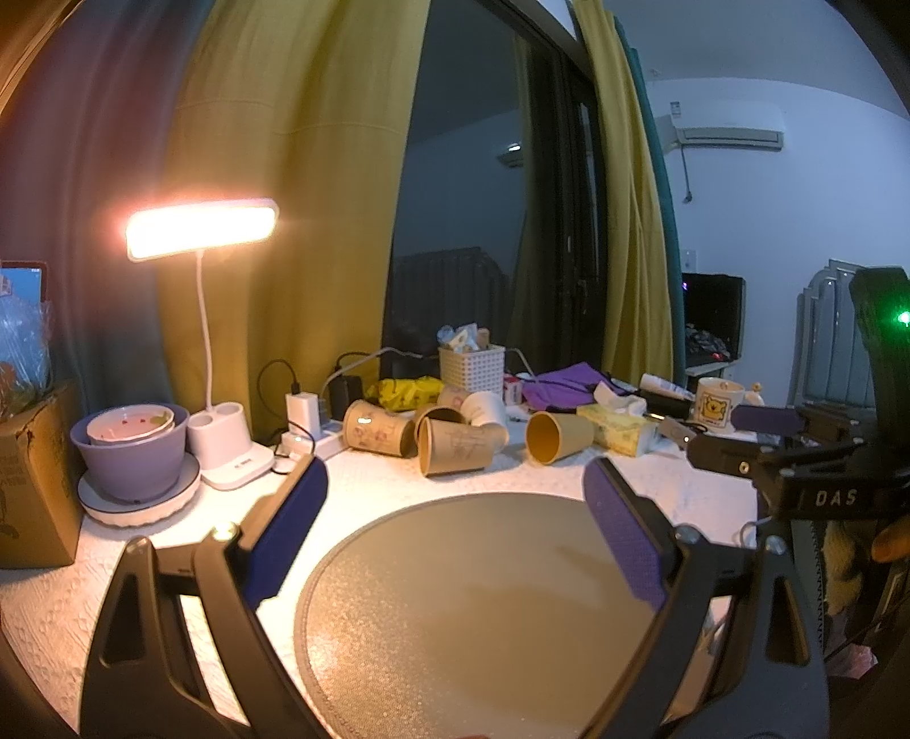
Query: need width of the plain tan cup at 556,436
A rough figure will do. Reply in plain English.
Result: It's about 6 cm across.
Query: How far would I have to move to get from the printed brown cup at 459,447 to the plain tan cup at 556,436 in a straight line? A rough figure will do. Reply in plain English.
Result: Somewhere around 14 cm.
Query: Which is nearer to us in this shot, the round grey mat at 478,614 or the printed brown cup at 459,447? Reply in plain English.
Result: Closer: the round grey mat
